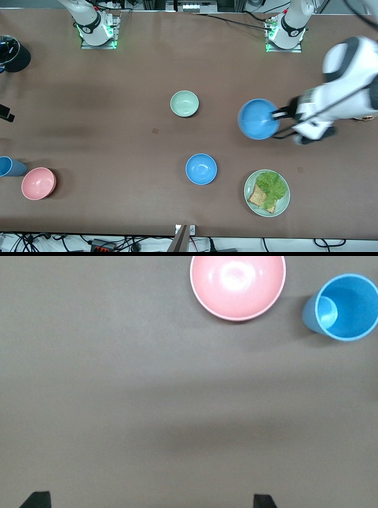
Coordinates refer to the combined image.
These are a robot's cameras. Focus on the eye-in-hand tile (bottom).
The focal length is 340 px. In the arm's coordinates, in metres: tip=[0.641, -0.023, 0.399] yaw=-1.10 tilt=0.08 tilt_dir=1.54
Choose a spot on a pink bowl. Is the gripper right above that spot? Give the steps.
Pink bowl: pixel (237, 271)
Spot straight below the gripper: (186, 393)
Gap right in the picture ≈ 0.081 m
Gap up in the picture ≈ 0.191 m
Picture right, in the arm's axes = (cos(yaw), sin(yaw)) = (cos(-1.10), sin(-1.10)) = (0.454, -0.891)
Picture up, in the arm's axes = (-sin(yaw), cos(yaw)) = (0.891, 0.454)
Move = gap right × picture right + gap up × picture up = 0.081 × (0.454, -0.891) + 0.191 × (0.891, 0.454) = (0.207, 0.015) m
New position = tip + move = (0.641, -0.023) + (0.207, 0.015) = (0.848, -0.008) m
Distance to move = √(0.207² + 0.015²) = 0.208 m
Lined up (within 0.02 m)? 0.208 ≥ 0.02, so no
